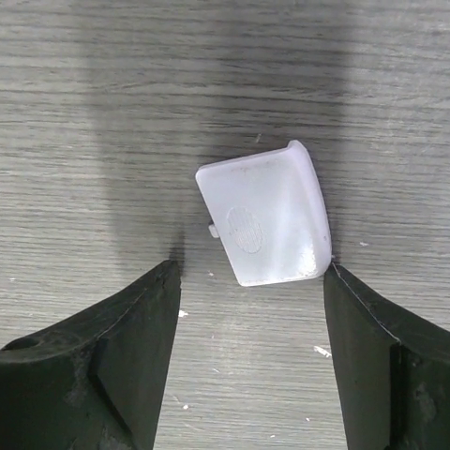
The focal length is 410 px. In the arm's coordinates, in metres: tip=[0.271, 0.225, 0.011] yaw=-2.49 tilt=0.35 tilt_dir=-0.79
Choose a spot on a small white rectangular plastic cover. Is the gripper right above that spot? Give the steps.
Small white rectangular plastic cover: pixel (261, 187)
Spot straight below the gripper: (250, 272)
Error right in the picture ~ 0.004 m
Error up in the picture ~ 0.038 m
Picture right, in the arm's axes = (cos(yaw), sin(yaw)) = (cos(-2.49), sin(-2.49)) = (-0.795, -0.606)
Picture up, in the arm's axes = (-sin(yaw), cos(yaw)) = (0.606, -0.795)
Move = error right * picture right + error up * picture up = 0.004 * (-0.795, -0.606) + 0.038 * (0.606, -0.795) = (0.020, -0.033) m
Target = tip + move = (0.271, 0.225) + (0.020, -0.033) = (0.291, 0.192) m
Length of the move = sqrt(0.020**2 + (-0.033)**2) = 0.039 m
Lined up (within 0.02 m)? 0.039 >= 0.02, so no
